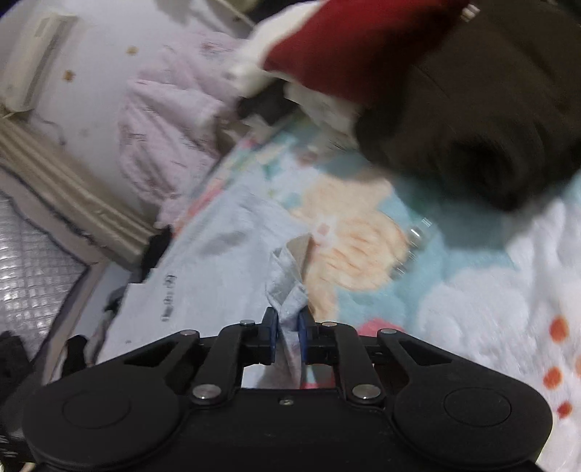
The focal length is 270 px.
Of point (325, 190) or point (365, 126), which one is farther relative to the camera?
point (325, 190)

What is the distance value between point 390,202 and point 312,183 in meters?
0.111

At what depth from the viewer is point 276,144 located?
44.4 cm

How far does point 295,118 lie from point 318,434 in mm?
497

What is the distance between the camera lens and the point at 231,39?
0.882 meters

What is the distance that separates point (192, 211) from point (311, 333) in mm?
716

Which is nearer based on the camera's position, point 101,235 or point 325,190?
point 325,190

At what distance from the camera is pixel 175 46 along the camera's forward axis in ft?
2.740

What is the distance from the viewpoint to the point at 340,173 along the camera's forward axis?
0.750 feet

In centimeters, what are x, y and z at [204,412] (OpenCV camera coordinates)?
(-1.7, 3.4, 4.8)

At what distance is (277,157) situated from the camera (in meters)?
0.398

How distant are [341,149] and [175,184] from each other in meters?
0.862

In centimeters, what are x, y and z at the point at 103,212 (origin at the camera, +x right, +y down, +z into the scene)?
(-112.1, -23.8, 137.9)

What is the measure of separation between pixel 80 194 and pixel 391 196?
1811 mm

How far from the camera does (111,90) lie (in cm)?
115.1

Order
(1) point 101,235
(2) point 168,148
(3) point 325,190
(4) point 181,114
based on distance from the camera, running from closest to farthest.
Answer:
(3) point 325,190
(4) point 181,114
(2) point 168,148
(1) point 101,235

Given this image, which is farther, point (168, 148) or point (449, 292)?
point (168, 148)

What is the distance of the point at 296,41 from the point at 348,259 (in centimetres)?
18.0

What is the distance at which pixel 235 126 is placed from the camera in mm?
1054

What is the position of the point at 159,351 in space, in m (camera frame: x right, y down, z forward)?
(-0.042, 0.033, 0.079)

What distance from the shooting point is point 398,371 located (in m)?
0.067

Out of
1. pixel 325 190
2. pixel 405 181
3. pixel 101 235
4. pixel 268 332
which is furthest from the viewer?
pixel 101 235

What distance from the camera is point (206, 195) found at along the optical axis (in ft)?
2.308
